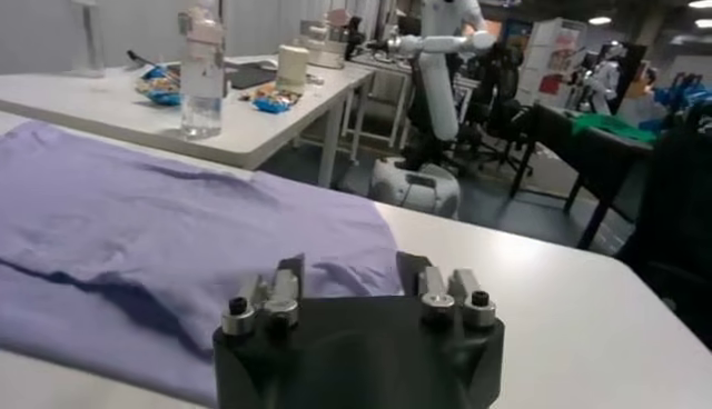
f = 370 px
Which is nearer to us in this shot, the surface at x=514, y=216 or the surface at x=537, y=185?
the surface at x=514, y=216
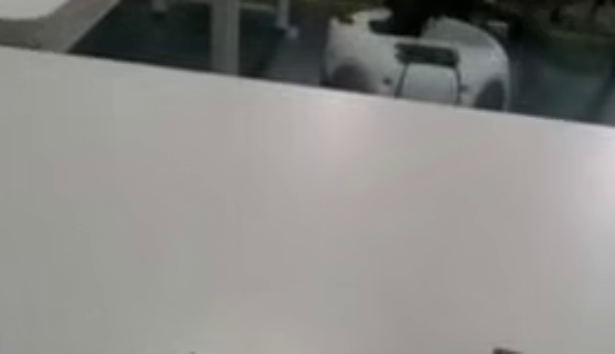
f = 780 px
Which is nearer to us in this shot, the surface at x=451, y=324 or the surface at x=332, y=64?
the surface at x=451, y=324
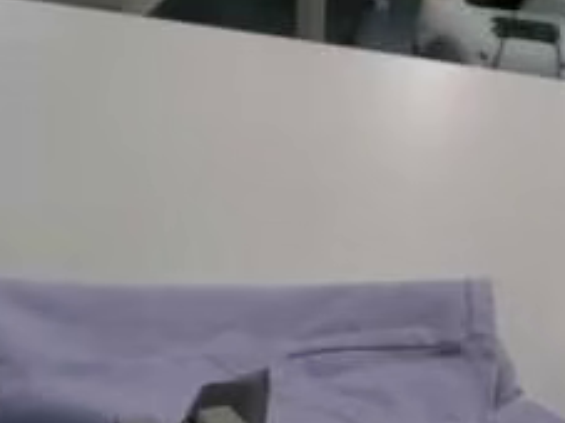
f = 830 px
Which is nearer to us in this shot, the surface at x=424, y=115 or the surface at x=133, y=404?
the surface at x=133, y=404
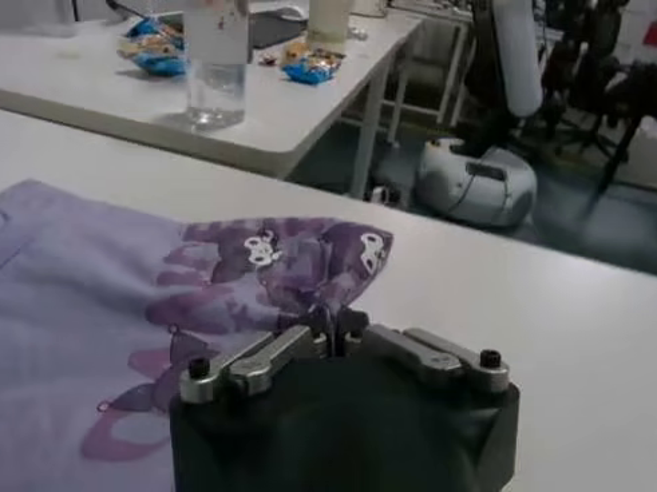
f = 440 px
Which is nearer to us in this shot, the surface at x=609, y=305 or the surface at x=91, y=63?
the surface at x=609, y=305
